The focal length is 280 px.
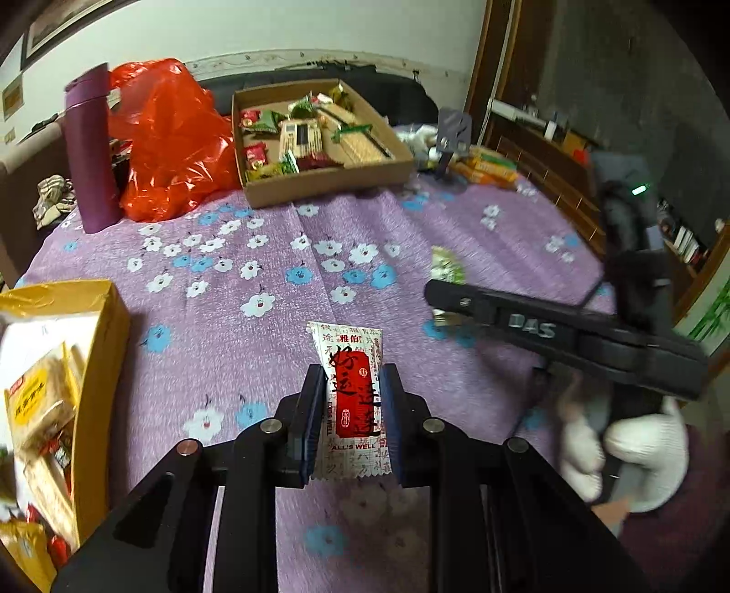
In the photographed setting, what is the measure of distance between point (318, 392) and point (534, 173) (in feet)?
4.131

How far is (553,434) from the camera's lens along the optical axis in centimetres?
15.8

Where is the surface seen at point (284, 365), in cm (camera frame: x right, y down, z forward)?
(-4.6, 4.5, 18.4)

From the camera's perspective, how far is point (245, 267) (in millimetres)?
237

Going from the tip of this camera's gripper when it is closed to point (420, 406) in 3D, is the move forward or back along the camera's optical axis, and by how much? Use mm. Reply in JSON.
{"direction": "back", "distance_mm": 42}

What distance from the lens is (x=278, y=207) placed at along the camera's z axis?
0.972 ft

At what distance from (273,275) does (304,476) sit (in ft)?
0.630

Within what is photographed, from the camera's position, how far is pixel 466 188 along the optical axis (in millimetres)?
407

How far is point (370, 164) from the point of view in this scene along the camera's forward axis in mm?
293

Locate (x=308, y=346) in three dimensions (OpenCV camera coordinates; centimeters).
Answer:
(-3.0, 3.3, 19.6)

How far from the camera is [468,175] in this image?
42.0cm

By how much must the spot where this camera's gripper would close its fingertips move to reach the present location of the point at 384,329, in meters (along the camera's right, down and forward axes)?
(0.026, -0.012, 0.084)

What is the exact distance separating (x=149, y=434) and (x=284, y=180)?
0.261m

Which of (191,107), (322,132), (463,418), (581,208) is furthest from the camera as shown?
(581,208)

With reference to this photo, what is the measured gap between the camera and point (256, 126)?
34.2 centimetres

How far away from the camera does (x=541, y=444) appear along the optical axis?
0.154 m

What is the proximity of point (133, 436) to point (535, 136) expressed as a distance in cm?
139.0

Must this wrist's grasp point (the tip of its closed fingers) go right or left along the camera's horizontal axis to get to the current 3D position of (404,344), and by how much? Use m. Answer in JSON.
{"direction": "right", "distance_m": 0.039}

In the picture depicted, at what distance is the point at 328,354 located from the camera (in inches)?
4.72

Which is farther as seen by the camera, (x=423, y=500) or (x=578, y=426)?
(x=423, y=500)

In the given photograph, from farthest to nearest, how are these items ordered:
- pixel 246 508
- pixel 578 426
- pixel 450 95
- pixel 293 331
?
pixel 450 95, pixel 293 331, pixel 578 426, pixel 246 508

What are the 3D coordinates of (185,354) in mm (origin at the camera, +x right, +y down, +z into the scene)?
(-120, 40, 176)

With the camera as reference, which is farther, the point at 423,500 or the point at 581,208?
the point at 581,208

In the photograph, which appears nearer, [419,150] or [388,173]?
[388,173]

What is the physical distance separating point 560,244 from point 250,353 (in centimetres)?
42.5

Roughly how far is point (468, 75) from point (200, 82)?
63.71 inches

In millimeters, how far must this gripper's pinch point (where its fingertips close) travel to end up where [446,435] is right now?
65
